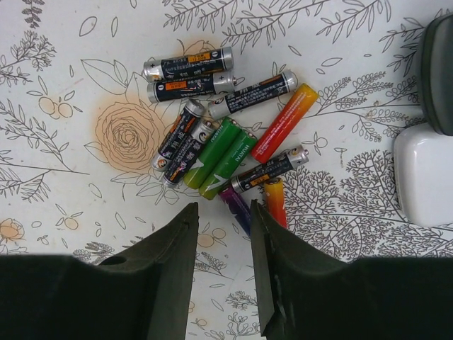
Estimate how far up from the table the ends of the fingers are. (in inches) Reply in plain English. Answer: I'd estimate 0.6 inches.
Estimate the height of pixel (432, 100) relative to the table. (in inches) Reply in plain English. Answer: It's 0.9 inches up.
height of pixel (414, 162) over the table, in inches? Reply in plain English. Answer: It's 0.6 inches up.
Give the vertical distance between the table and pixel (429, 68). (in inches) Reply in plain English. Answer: It's 0.9 inches up.
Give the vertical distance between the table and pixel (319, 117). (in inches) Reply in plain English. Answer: Its height is 0.0 inches.
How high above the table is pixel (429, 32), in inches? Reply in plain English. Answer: Its height is 0.8 inches.
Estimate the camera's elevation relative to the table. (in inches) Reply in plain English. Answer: The camera is at 5.7 inches.
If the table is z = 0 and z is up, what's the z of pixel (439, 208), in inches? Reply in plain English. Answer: It's 0.6 inches up.
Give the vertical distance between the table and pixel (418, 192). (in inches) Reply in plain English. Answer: It's 0.6 inches up.
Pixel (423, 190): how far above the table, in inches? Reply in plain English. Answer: Its height is 0.6 inches.
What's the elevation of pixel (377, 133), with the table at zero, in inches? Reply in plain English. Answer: Its height is 0.0 inches.
